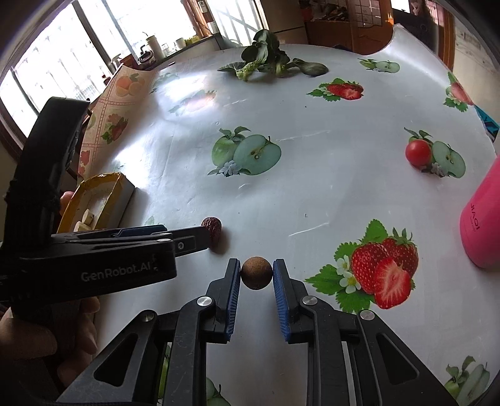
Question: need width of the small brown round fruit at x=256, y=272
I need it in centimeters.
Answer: 2.1 cm.

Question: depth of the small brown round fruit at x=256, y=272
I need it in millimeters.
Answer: 114 mm.

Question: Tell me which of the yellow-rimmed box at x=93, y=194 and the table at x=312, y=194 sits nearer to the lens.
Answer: The table.

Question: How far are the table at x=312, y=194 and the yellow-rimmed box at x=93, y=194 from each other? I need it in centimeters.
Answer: 42.9 cm.

